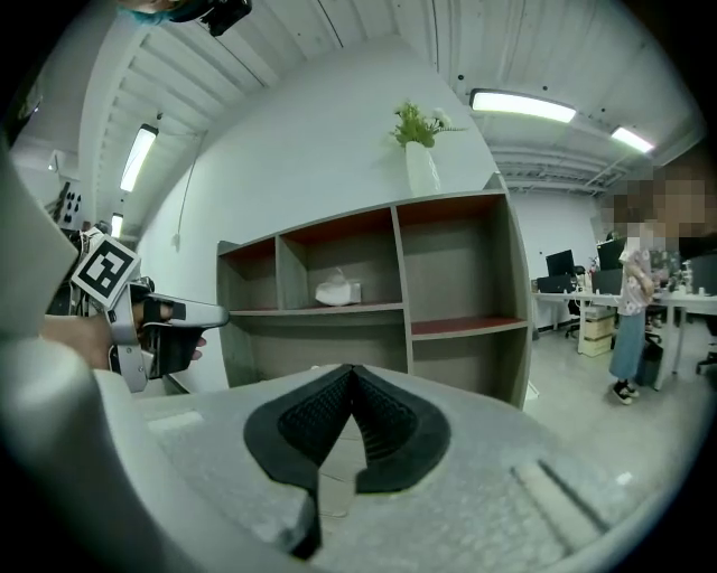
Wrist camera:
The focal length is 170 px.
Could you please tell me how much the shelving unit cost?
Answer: I'm afraid the photo doesn't show its price.
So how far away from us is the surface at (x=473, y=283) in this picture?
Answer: 38.9cm
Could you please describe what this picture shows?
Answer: A wide fisheye view from a gripper shows its dark jaws in front of a grey shelving unit in an office, with another hand-held gripper on the left and a person standing near desks on the right.
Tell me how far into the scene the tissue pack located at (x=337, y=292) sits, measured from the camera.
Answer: 40.3cm
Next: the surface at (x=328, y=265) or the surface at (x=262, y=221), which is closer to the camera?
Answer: the surface at (x=328, y=265)
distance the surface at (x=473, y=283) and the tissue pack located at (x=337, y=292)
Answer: 34.9cm
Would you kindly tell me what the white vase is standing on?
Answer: The top of the shelving unit.
